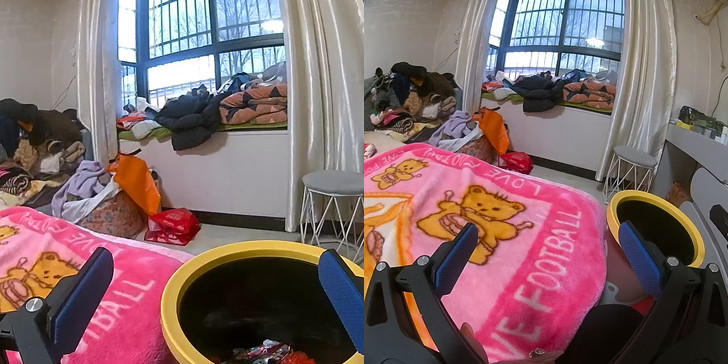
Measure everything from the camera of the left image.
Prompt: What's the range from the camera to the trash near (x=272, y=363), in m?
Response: Roughly 0.33 meters.

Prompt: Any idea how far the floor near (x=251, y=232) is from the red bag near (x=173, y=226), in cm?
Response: Somewhere around 51 centimeters.

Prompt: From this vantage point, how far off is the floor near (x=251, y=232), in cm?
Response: Around 158 centimeters.

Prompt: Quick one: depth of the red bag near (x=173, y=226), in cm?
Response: Depth: 161 centimeters.

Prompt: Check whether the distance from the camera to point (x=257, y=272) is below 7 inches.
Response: nope

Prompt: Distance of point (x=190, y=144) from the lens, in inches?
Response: Point (x=190, y=144) sits about 66 inches away.

